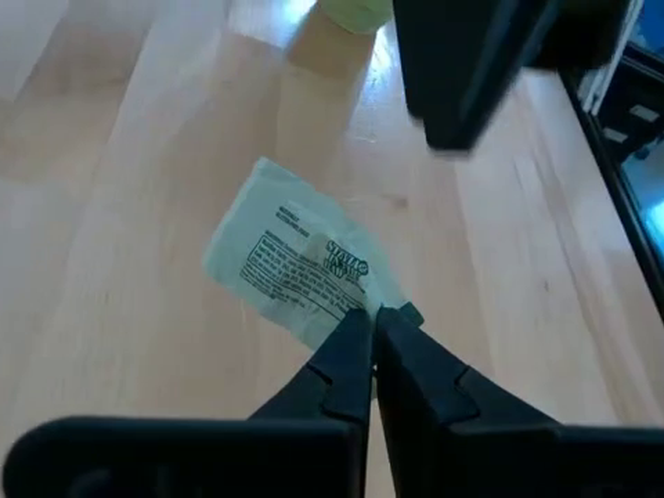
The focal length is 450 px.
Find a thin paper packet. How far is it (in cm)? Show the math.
Position in the image: (295, 257)
Endpoints: (272, 320), (344, 214)
Apparent size = sqrt((344 - 272)^2 + (320 - 214)^2) = 128 px
Physical size: about 3.2 cm
Distance from the camera = focal length * physical size / apparent size = 450 * 3.2 / 128 = 11.2 cm
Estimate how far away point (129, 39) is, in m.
0.284
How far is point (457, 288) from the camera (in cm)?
28.8
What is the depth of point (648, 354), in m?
0.330
